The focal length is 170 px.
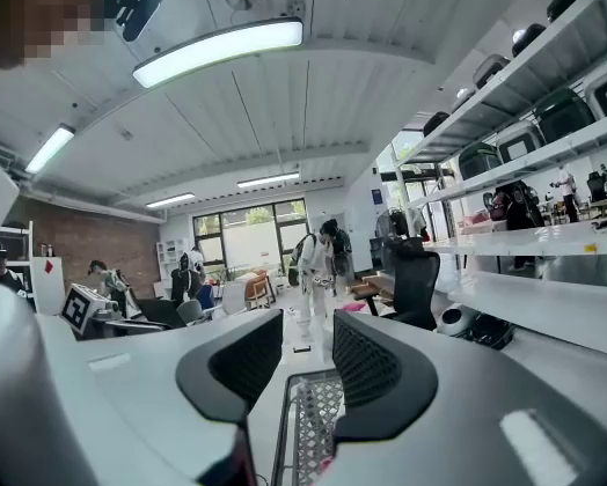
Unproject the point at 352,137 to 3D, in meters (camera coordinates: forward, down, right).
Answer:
(2.619, -1.824, 0.856)

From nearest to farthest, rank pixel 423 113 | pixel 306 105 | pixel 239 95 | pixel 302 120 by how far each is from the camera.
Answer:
pixel 239 95 < pixel 306 105 < pixel 302 120 < pixel 423 113

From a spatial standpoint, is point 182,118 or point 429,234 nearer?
point 182,118

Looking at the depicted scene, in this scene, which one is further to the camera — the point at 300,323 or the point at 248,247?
the point at 248,247

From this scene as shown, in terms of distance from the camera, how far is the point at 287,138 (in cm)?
242.7

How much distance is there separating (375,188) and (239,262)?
15.136 ft

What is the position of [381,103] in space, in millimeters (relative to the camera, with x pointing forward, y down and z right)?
(1791, -1863, 1062)

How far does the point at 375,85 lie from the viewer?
4.812ft

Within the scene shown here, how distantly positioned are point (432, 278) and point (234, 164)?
3171 millimetres

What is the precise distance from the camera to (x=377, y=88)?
4.996ft

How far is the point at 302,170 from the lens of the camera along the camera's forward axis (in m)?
3.843

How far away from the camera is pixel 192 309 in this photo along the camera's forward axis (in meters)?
1.784

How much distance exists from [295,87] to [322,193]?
338.4 cm

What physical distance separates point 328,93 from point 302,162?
1838 mm

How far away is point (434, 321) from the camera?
3.547ft

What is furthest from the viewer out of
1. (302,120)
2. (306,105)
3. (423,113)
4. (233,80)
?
(423,113)

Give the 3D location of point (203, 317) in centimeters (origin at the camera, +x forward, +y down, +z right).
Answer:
(169.9, 83.0, -108.3)

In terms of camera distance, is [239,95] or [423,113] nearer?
[239,95]

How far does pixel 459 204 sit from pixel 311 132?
6639 millimetres

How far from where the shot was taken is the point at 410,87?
1.362 metres

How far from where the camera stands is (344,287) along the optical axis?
4.058 meters

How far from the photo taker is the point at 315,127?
7.410 feet

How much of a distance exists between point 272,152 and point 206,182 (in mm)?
1826
